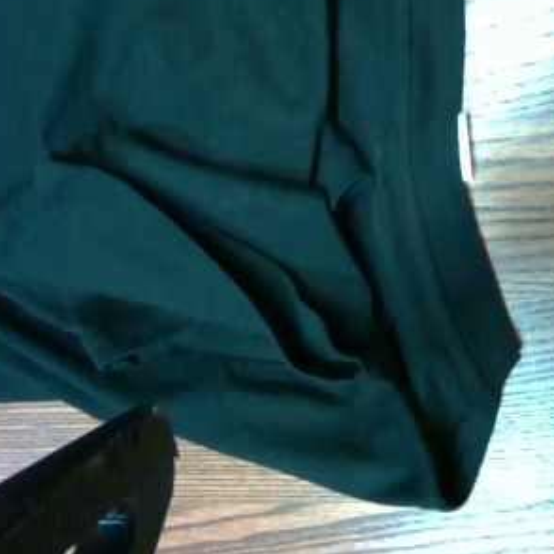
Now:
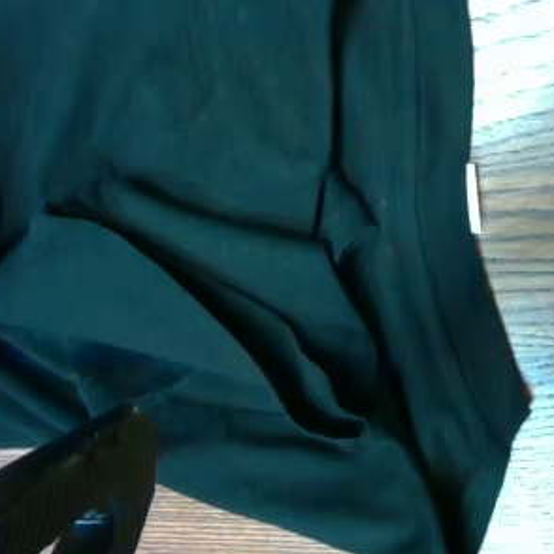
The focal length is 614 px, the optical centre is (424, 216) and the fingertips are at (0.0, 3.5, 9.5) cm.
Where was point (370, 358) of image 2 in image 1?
[365, 305]
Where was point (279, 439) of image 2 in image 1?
[278, 385]
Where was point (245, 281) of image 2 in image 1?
[245, 230]
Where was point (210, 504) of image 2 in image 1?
[209, 448]
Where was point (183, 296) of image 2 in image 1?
[187, 244]
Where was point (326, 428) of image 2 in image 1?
[323, 372]
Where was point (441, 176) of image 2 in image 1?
[434, 126]
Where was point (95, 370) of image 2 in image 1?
[97, 322]
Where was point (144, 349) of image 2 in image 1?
[145, 300]
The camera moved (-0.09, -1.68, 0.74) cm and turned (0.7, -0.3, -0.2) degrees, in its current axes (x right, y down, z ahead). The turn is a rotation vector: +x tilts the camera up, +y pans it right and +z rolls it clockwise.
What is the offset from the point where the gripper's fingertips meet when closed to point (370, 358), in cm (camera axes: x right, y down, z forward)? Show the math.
Same point in image 1: (365, 305)
Lens distortion: small
Without the rotation = (365, 305) rotated by (-0.7, 0.3, 0.2) degrees = (368, 312)
Parallax in y = 312 − 358 = -46 px
Pixels from centre = 312 − 216 = 96 px
Depth = (focal length × move down − pixels from centre × move ahead) / parallax = (614 × (-1.68) − 96 × 0.74) / (-46) = (-1031.52 − 71.04) / (-46) = -1102.56 / (-46) = 24.0 cm
Right of the camera = (x − centre x) × depth / focal length = (370 − 424) × 24.0 / 614 = -2.1 cm
Down from the camera = (y − centre y) × depth / focal length = (358 − 216) × 24.0 / 614 = 5.6 cm
Offset = (right, down, depth) − fingertips = (-2.1, 5.6, 24.0) − (0.0, 3.5, 9.5) = (-2.1, 2.1, 14.5) cm
If I closed now, would that point be between the fingertips? no
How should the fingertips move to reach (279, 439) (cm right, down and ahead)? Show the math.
Same point in image 1: (278, 385)
Lens distortion: small
Without the rotation = (278, 385) rotated by (-0.7, 0.3, 0.2) degrees = (280, 392)
Parallax in y = 392 − 439 = -47 px
Pixels from centre = 392 − 216 = 176 px
Depth = (focal length × move down − pixels from centre × move ahead) / parallax = (614 × (-1.68) − 176 × 0.74) / (-47) = (-1031.52 − 130.24) / (-47) = -1161.76 / (-47) = 24.7 cm
Right of the camera = (x − centre x) × depth / focal length = (279 − 424) × 24.7 / 614 = -5.8 cm
Down from the camera = (y − centre y) × depth / focal length = (439 − 216) × 24.7 / 614 = 9.0 cm
Offset = (right, down, depth) − fingertips = (-5.8, 9.0, 24.7) − (0.0, 3.5, 9.5) = (-5.8, 5.5, 15.2) cm
If I closed now, would that point be between the fingertips? no
